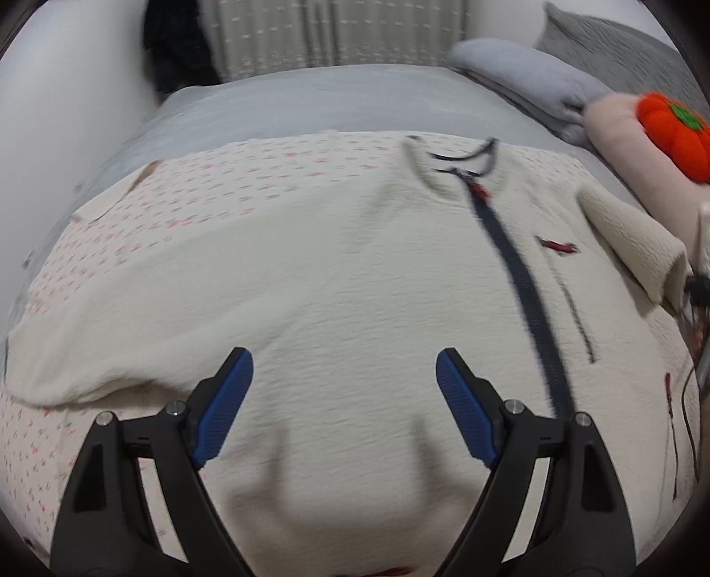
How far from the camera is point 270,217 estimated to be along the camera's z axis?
0.266 metres

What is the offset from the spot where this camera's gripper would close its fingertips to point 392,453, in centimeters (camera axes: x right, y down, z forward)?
(3.0, 7.0, 1.6)

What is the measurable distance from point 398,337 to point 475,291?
0.074 meters

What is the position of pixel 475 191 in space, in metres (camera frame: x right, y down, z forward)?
(0.153, -0.112, 0.284)

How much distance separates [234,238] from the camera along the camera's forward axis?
9.75 inches

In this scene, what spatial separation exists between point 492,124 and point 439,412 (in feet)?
2.192

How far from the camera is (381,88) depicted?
663 millimetres

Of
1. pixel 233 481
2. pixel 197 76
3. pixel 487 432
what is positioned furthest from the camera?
pixel 197 76

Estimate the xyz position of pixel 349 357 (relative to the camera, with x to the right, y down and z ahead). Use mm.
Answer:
(3, 49, 181)

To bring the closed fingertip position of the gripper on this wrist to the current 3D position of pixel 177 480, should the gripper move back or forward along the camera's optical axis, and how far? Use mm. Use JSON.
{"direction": "back", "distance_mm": 87}

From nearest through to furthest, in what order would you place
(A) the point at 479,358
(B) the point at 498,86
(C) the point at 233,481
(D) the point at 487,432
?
1. (D) the point at 487,432
2. (C) the point at 233,481
3. (A) the point at 479,358
4. (B) the point at 498,86

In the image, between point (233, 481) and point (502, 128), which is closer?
point (233, 481)

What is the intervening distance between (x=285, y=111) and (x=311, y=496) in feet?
2.254

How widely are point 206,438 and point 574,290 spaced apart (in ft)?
0.958

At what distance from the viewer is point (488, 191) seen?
285mm

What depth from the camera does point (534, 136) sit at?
0.495 meters

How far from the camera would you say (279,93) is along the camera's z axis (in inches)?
26.49

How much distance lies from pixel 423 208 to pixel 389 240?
6.2cm

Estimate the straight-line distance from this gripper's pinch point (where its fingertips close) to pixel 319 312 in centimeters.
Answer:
7.2

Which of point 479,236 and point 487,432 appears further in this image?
point 479,236

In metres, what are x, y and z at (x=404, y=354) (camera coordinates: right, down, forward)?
(0.041, 0.047, 0.183)

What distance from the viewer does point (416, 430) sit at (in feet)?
0.506

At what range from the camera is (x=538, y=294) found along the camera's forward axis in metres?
0.195

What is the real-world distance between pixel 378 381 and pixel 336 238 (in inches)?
5.15

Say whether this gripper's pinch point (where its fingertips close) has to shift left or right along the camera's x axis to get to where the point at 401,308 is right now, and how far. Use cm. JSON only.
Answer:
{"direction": "right", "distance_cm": 4.2}

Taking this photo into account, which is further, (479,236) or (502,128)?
(502,128)

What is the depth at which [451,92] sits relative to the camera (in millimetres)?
681
